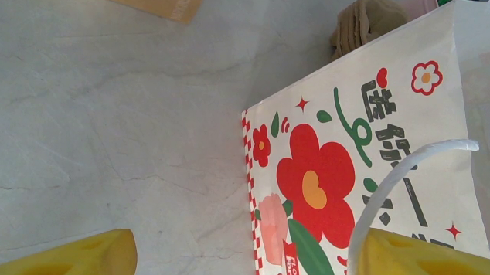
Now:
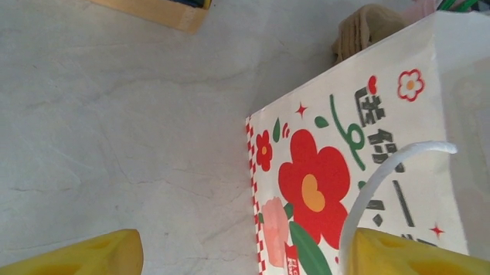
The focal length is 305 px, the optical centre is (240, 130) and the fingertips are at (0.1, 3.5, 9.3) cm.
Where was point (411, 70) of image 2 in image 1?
[427, 62]
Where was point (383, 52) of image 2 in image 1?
[395, 44]
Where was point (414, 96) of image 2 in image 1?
[430, 89]
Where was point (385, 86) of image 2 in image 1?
[396, 79]
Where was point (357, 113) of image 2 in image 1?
[364, 107]
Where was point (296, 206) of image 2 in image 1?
[295, 203]
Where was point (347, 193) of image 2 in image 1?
[351, 190]
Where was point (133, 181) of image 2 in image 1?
[125, 177]
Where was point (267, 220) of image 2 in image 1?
[264, 217]
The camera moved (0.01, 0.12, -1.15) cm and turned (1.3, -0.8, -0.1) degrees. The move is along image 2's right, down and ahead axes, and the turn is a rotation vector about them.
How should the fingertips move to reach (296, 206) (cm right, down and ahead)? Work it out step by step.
Match in image 1: (295, 203)
Lens distortion: small
Without the rotation = (295, 203) rotated by (-1.3, 0.8, 0.1) degrees = (300, 211)
Disparity in y = 211 - 206 = 5 px, too small to triangulate
Depth ≈ 28.9 cm
Right of the camera = (x - centre x) × depth / focal length = (296 - 240) × 28.9 / 305 = 5.3 cm
Down from the camera = (y - centre y) × depth / focal length = (206 - 130) × 28.9 / 305 = 7.2 cm
From the fingertips = (right, down, depth) - fingertips = (5.3, 7.2, 28.9) - (0.1, 3.5, 9.3) = (5.2, 3.7, 19.6) cm
If I closed now, would that point be between the fingertips? no
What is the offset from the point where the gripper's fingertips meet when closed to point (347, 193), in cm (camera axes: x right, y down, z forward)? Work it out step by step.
Match in image 1: (351, 190)
Lens distortion: small
Without the rotation = (351, 190) rotated by (-1.3, 0.8, 0.1) degrees = (356, 198)
Disparity in x = 356 - 347 = 9 px, too small to triangulate
Depth ≈ 22.6 cm
Right of the camera = (x - centre x) × depth / focal length = (347 - 240) × 22.6 / 305 = 7.9 cm
Down from the camera = (y - centre y) × depth / focal length = (193 - 130) × 22.6 / 305 = 4.7 cm
From the fingertips = (right, down, depth) - fingertips = (7.9, 4.7, 22.6) - (0.1, 3.5, 9.3) = (7.8, 1.2, 13.3) cm
If I closed now, would that point be between the fingertips? no
